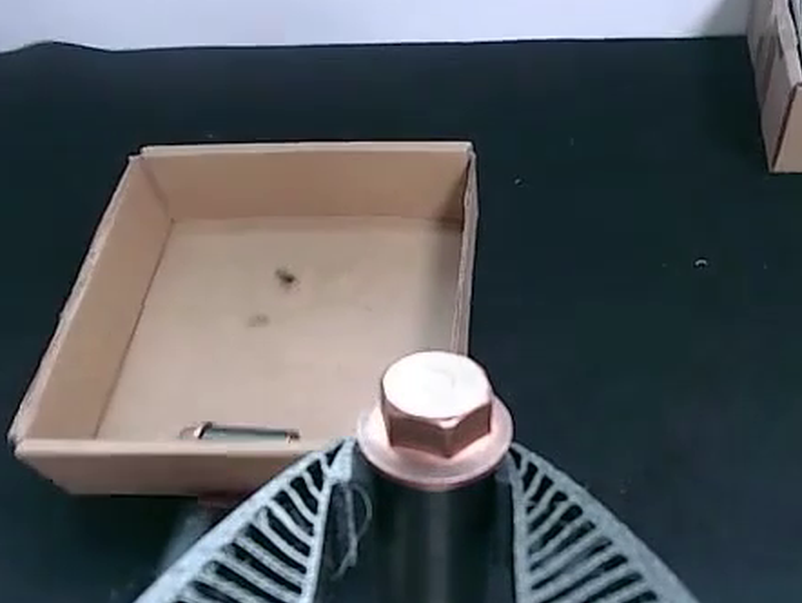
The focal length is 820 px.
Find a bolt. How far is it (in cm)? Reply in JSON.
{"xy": [438, 411], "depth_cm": 11.3}
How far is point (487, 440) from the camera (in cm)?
11.9
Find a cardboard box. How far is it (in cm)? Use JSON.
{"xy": [312, 344], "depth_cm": 36.8}
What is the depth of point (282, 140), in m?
0.464
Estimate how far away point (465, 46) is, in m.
0.495
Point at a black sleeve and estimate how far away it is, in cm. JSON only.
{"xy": [430, 563], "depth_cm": 12.4}
